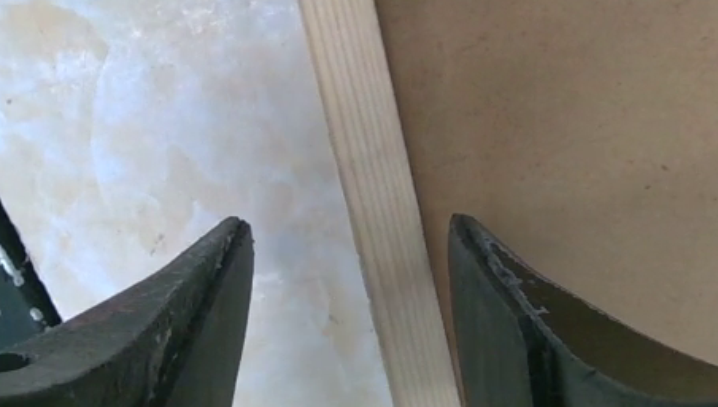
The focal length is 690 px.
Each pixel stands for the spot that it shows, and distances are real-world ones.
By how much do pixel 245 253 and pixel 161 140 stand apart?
1.62 inches

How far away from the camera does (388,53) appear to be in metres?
0.151

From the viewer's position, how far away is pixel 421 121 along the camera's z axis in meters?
0.157

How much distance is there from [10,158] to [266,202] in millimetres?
62

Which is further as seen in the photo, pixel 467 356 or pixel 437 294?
pixel 437 294

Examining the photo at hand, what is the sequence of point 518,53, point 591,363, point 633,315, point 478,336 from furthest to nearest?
point 633,315 → point 518,53 → point 478,336 → point 591,363

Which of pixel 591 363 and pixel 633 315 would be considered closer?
pixel 591 363

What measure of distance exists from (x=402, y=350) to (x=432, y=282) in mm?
17

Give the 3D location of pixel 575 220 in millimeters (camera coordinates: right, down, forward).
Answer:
(52, 4, 166)

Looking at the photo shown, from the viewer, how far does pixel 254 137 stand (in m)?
0.163

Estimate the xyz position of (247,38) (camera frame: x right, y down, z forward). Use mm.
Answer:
(-26, -38, 156)

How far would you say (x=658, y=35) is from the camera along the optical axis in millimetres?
153

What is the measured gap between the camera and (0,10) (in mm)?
153

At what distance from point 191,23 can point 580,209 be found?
101mm

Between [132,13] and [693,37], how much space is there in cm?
12.9

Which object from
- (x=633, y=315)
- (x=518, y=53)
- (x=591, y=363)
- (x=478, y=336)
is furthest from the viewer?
(x=633, y=315)

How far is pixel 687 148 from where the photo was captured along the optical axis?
16.1cm

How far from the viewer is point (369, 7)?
0.136 meters

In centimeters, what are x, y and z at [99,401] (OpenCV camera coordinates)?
(-2.4, 1.8, 6.7)

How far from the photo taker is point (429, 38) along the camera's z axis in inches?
5.94

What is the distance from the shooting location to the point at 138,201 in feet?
0.550

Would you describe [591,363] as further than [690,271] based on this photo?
No
